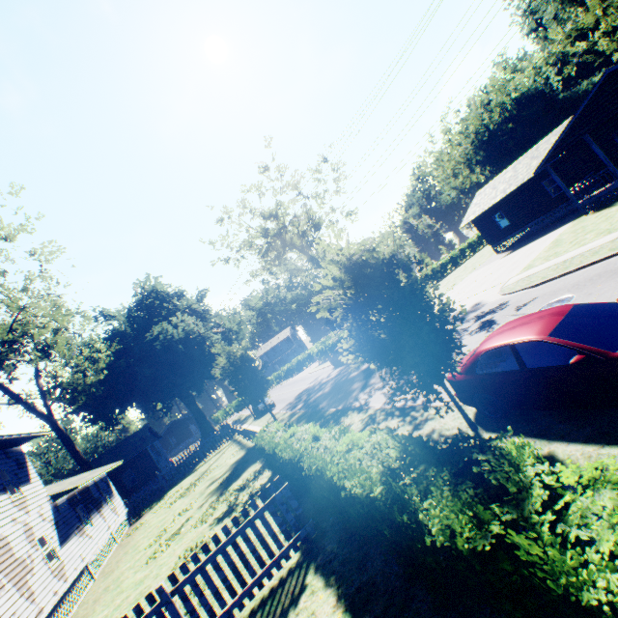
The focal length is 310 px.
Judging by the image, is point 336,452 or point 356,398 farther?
point 356,398

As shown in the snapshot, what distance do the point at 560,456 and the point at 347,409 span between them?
34.2 ft

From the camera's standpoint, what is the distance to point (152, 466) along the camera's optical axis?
1264 inches

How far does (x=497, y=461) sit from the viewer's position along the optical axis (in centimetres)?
343

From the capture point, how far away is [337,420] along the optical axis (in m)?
14.2

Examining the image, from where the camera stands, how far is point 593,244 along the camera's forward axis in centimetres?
1388

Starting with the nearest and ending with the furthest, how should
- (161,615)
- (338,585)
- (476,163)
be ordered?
(338,585), (161,615), (476,163)

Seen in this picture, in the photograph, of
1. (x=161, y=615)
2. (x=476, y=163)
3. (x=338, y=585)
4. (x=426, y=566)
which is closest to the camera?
(x=426, y=566)

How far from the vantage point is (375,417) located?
37.8ft

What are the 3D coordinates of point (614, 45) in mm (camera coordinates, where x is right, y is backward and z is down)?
(38141, -38562, -32838)

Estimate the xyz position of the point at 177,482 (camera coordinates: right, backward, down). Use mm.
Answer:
(-12410, -29094, 16320)

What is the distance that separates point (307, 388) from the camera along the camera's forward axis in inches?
1212

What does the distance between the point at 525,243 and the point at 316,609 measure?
3039cm

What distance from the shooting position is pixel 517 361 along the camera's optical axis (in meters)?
5.94

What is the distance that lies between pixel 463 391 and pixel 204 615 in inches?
316

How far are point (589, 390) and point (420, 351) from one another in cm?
263

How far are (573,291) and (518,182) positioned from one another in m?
21.5

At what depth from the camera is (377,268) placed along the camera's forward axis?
6414 millimetres

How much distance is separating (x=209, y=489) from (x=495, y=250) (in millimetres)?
33512

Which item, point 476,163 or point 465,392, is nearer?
point 465,392

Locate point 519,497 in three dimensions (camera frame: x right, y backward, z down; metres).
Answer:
(1.84, -2.69, 1.64)

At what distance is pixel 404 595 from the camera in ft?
14.9

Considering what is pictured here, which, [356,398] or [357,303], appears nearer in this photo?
[357,303]
